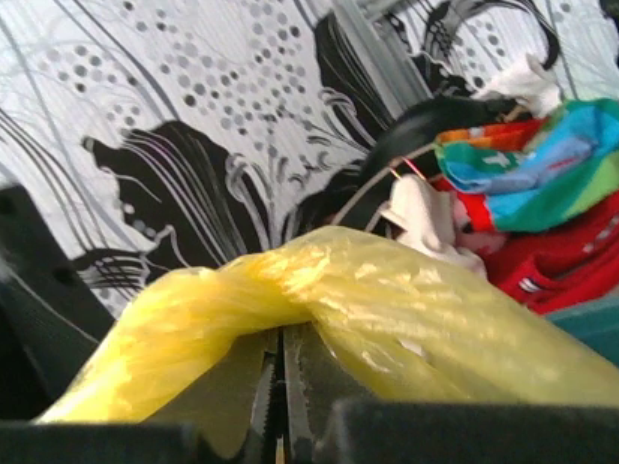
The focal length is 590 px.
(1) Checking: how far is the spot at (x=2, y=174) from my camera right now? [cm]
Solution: Approximately 60.4 cm.
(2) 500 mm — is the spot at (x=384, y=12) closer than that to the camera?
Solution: no
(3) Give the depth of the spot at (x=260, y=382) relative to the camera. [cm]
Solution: Its depth is about 9.3 cm.
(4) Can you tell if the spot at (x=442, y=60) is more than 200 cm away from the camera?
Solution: no
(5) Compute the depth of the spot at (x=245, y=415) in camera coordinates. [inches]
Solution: Estimated at 3.1 in.
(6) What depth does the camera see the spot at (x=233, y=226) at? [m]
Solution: Maybe 0.738 m.
